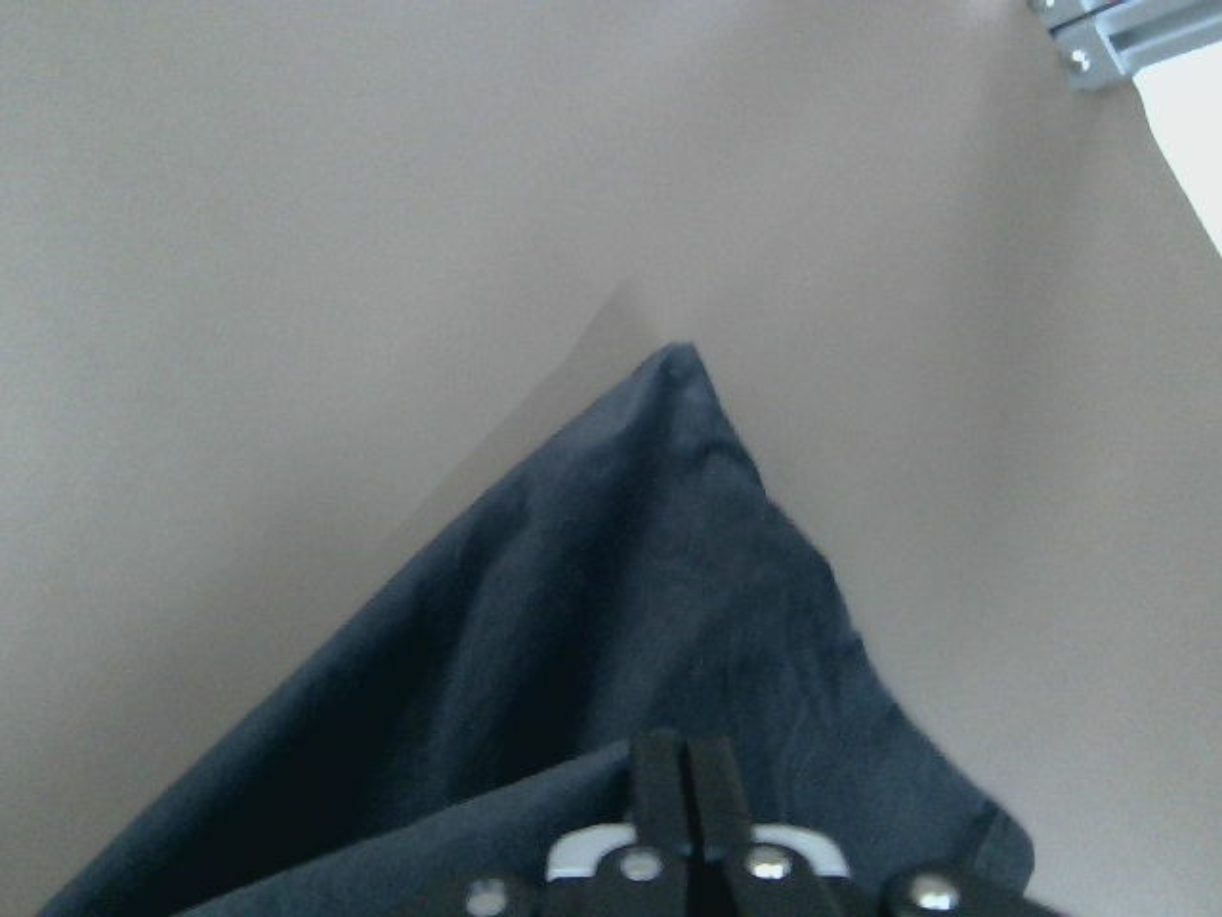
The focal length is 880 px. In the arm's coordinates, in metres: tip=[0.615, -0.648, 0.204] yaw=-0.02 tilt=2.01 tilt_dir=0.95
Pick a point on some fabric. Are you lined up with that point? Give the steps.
Fabric: at (625, 591)
Going straight down, the gripper lands at: (684, 778)
Offset right in the picture ~ 0.057 m (as if seen from straight overhead; perspective puts the point's pixel left of the landing spot)
Offset up in the picture ~ 0.086 m
Picture right, in the arm's axes = (cos(yaw), sin(yaw)) = (cos(-0.02), sin(-0.02)) = (1.000, -0.020)
Picture up, in the arm's axes = (-sin(yaw), cos(yaw)) = (0.020, 1.000)
Move = offset right * picture right + offset up * picture up = 0.057 * (1.000, -0.020) + 0.086 * (0.020, 1.000) = (0.059, 0.085) m
Goal = tip + move = (0.615, -0.648) + (0.059, 0.085) = (0.674, -0.563) m
Length of the move = sqrt(0.059**2 + 0.085**2) = 0.103 m
Lined up (within 0.02 m)? 0.103 >= 0.02, so no
